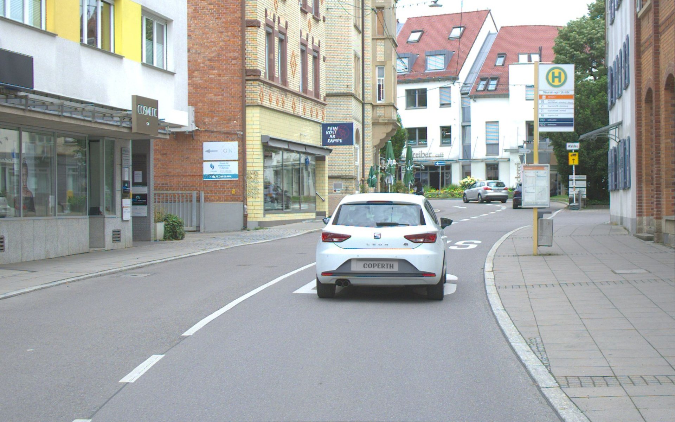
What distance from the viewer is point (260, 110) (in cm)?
3967

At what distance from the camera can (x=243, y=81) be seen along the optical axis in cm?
3983

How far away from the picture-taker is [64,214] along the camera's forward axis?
24655 mm

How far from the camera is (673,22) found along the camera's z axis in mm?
27385

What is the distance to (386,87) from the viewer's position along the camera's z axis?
200 ft

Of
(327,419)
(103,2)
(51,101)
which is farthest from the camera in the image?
(103,2)

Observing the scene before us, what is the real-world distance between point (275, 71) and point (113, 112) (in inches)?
611

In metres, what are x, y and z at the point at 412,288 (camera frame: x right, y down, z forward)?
(0.99, 1.04, 15.41)

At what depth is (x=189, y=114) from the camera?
32.2 meters

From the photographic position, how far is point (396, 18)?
60.9 m

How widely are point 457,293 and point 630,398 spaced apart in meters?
8.63

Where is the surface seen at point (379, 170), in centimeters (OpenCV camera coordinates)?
(221, -179, 5982)

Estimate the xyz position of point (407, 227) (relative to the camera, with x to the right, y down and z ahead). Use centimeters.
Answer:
(93, 26, 1544)

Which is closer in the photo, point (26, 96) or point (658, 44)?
point (26, 96)

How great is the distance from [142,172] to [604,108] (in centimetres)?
3294

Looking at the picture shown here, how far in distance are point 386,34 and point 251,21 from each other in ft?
71.7

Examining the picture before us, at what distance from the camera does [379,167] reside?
2351 inches

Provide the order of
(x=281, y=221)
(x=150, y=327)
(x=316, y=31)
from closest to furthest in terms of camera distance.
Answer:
(x=150, y=327) < (x=281, y=221) < (x=316, y=31)

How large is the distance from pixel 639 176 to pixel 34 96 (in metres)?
16.9

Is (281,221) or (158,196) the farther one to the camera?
(281,221)

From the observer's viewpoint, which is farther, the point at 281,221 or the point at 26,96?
the point at 281,221

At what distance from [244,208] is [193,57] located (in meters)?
8.35

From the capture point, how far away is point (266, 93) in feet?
130
